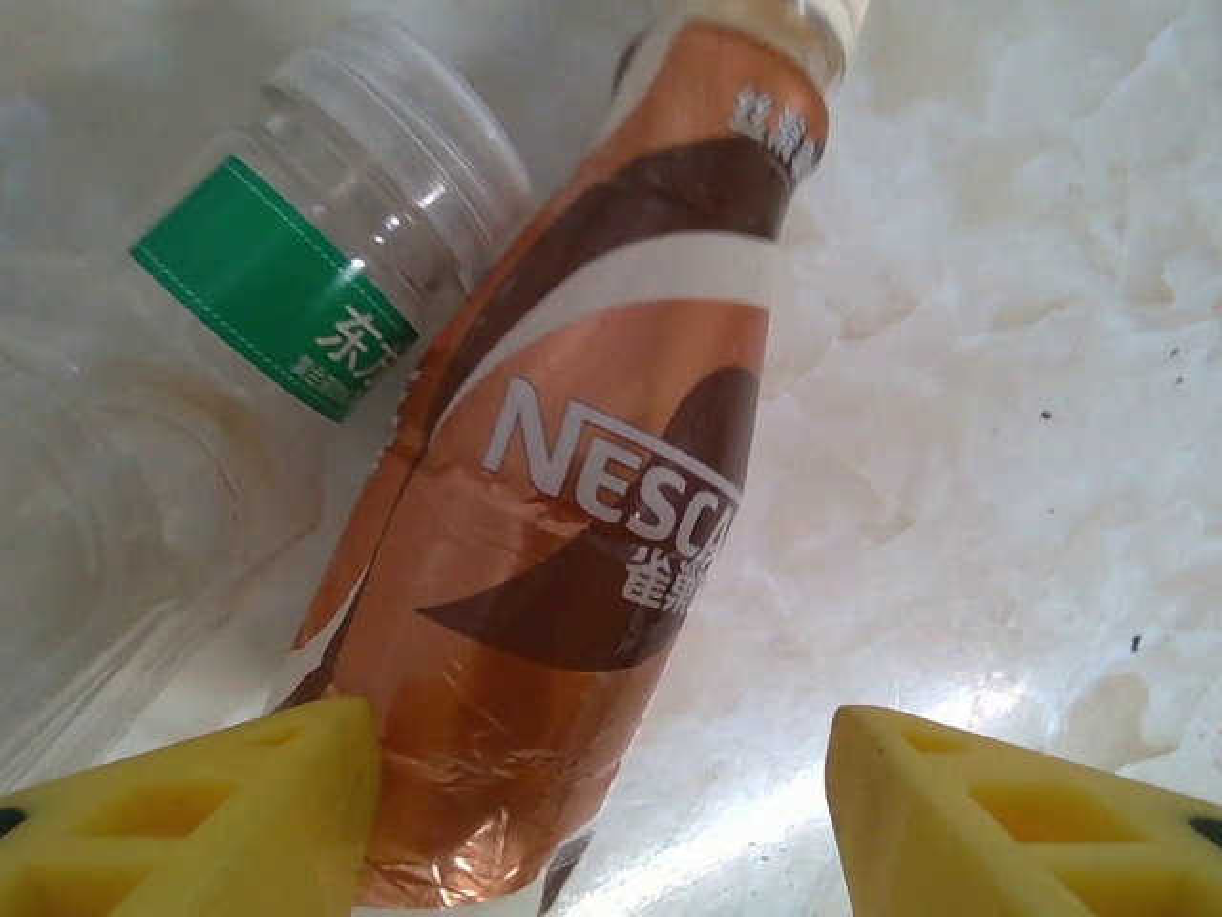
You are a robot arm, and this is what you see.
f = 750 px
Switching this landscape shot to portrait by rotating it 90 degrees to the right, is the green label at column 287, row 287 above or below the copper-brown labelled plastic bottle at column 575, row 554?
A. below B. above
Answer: B
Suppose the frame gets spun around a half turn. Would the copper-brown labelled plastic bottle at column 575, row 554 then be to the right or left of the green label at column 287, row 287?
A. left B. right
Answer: A
